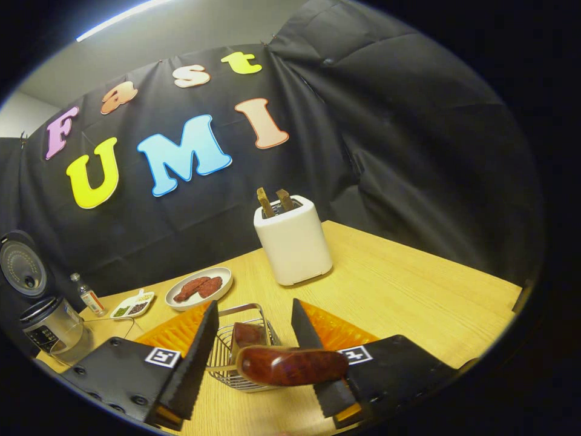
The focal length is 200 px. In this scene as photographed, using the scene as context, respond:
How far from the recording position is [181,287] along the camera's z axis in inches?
18.22

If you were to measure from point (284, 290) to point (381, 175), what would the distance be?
2.047 feet

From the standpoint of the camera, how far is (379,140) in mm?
651

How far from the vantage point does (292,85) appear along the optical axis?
30.20 inches

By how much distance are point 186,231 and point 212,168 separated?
0.961 ft

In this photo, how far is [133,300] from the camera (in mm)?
415

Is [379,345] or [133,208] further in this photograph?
[133,208]

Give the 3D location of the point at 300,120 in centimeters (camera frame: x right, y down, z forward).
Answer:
(6.6, -50.7, 78.8)

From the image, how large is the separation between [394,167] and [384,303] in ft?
1.98

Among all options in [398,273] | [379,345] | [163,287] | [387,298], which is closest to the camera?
[379,345]

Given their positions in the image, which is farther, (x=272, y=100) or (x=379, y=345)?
(x=272, y=100)

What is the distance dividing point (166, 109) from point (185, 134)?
7.89 inches

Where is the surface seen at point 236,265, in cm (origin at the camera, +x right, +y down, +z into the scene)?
(-16.2, 16.7, 56.3)

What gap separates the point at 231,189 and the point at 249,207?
107mm

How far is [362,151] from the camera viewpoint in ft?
2.46

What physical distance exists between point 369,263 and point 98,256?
3.183 feet

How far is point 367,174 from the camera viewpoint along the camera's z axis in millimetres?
751

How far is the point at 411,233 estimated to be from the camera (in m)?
0.64

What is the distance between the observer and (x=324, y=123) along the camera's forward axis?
0.78 meters

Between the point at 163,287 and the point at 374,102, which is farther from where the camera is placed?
the point at 374,102

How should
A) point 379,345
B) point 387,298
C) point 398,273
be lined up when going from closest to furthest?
point 379,345, point 387,298, point 398,273

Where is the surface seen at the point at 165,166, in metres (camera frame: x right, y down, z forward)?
(-0.475, -0.237, 0.613)

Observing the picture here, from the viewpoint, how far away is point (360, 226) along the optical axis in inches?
32.41
